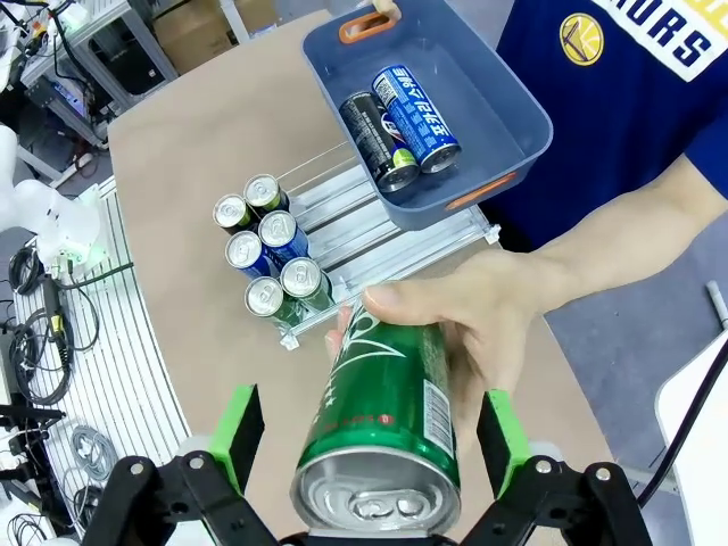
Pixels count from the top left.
can you tell me if the black can located at (393, 165) is down or up from the green can located at (266, 300) in the picture? Answer: up
Where the black can located at (393, 165) currently is, that's where the blue can located at (433, 145) should go; what's the move in the camera's left/right, up/down and forward/back directions? Answer: left 0.04 m, down 0.02 m and forward 0.01 m
In the frame, is the green can located at (266, 300) to the right or to the left of the blue can located at (433, 145)? Answer: left
Is the black can located at (393, 165) too big across to fit between gripper fingers set to 0.07 m? Answer yes or no. Answer: no
